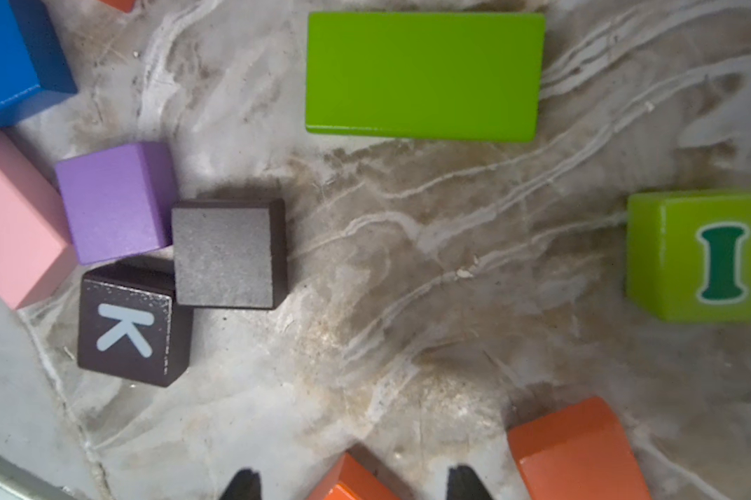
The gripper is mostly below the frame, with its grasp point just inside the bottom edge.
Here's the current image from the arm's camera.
Seen from the wrist camera, the block located at (409,75) sits off the gripper axis vertically, at 66 millimetres up.
The lateral correction needed for the block located at (409,75) is to the right.
